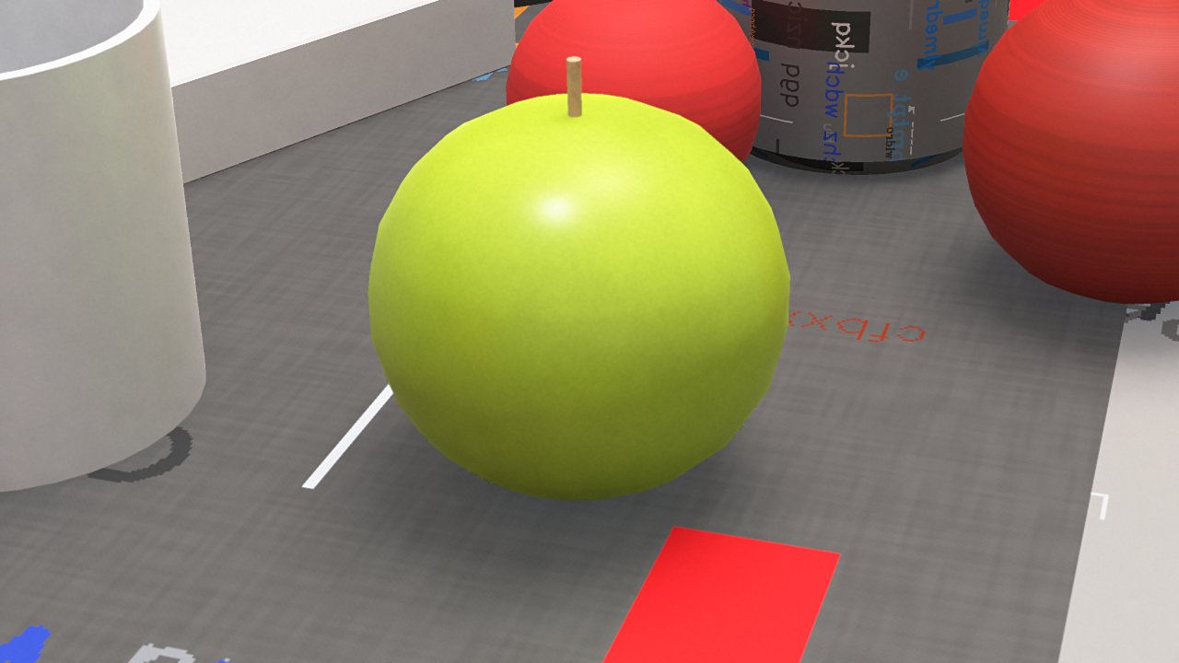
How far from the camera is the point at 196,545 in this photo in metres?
0.354

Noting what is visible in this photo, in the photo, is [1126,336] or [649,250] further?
[1126,336]

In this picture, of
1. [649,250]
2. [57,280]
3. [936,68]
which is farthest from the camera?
[936,68]

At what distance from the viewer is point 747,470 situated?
0.373m

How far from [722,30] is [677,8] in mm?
12

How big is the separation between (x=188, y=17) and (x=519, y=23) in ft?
0.373

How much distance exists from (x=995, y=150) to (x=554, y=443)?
131mm

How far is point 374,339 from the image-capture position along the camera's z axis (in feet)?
1.161

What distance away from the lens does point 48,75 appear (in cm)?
34.2

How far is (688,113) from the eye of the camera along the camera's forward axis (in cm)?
44.2

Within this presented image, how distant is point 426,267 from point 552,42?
0.421 ft

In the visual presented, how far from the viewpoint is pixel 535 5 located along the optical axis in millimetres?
618

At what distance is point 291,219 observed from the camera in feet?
1.568

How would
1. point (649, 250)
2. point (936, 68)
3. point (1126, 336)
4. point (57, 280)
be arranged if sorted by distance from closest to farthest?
point (649, 250)
point (57, 280)
point (1126, 336)
point (936, 68)

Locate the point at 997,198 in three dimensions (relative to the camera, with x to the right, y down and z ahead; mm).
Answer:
(85, -28, 414)

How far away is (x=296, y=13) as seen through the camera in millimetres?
530

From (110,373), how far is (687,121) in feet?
0.386

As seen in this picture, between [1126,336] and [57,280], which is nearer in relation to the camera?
[57,280]

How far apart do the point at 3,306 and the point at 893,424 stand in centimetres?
16.9

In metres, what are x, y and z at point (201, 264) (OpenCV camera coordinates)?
(-0.089, -0.015, 0.456)

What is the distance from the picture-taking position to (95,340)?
36.7 cm

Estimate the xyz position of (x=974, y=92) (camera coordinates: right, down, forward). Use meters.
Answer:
(0.082, -0.051, 0.424)

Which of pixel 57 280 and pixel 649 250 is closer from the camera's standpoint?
pixel 649 250
